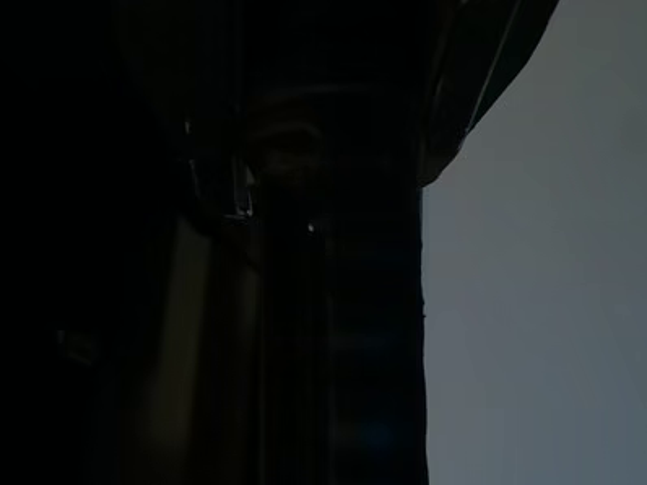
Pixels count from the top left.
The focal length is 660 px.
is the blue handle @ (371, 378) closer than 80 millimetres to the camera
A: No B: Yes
B
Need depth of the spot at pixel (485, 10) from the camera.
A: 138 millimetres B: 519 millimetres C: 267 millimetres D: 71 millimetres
D
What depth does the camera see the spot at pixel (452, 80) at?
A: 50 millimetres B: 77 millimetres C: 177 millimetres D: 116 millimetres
B
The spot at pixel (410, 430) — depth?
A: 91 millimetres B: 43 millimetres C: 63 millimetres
C
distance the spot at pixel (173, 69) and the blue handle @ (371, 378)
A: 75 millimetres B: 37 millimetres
B
